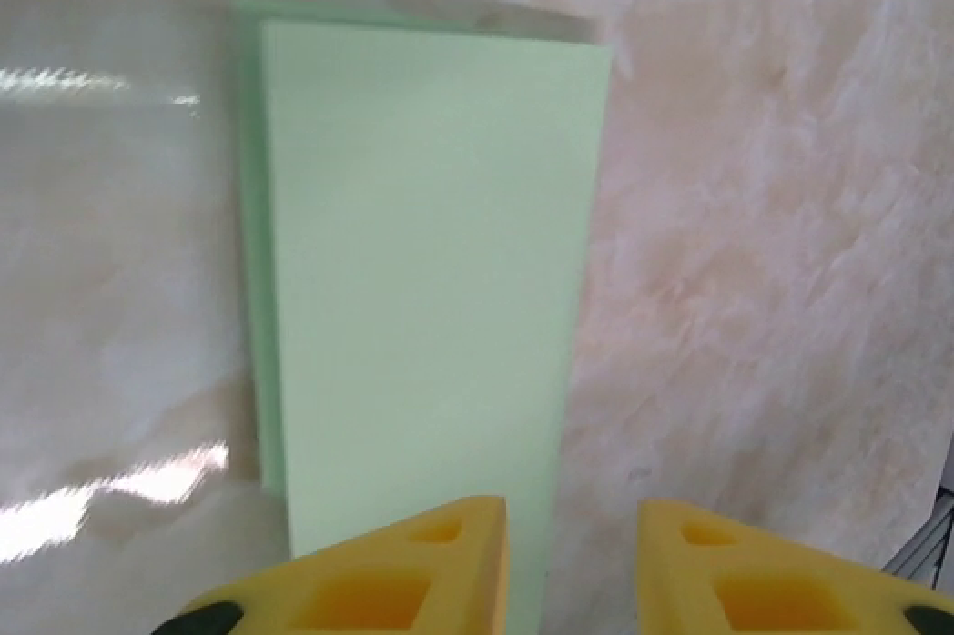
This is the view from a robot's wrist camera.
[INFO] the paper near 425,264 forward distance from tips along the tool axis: 8 cm
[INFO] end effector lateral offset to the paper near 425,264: left by 3 cm
